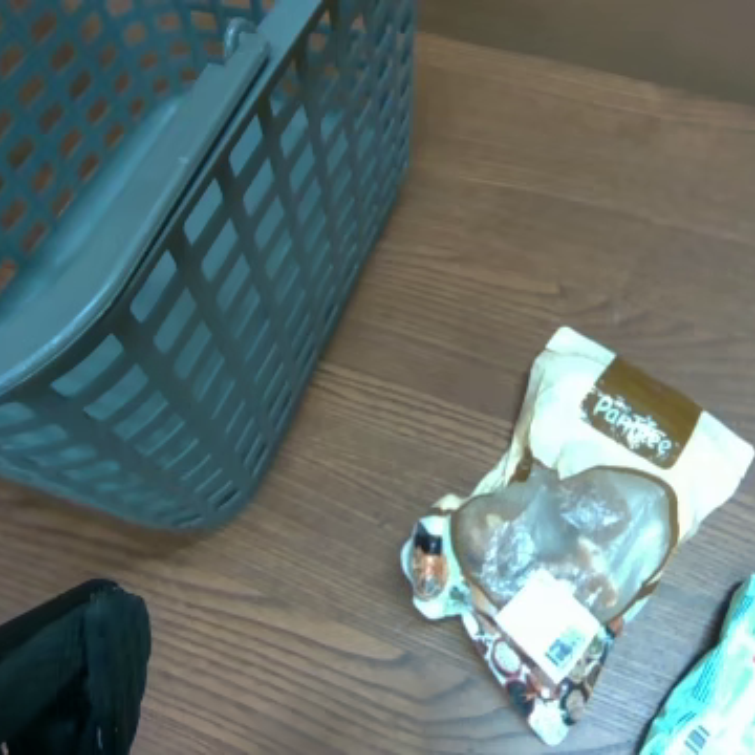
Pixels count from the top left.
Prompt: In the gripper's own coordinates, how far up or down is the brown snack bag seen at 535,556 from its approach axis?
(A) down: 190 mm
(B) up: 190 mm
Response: A

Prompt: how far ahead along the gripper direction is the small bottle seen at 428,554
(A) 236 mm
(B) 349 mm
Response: A

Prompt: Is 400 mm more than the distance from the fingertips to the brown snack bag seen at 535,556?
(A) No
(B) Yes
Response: B

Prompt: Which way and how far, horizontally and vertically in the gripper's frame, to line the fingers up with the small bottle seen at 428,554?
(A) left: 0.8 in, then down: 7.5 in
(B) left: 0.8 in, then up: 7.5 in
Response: A

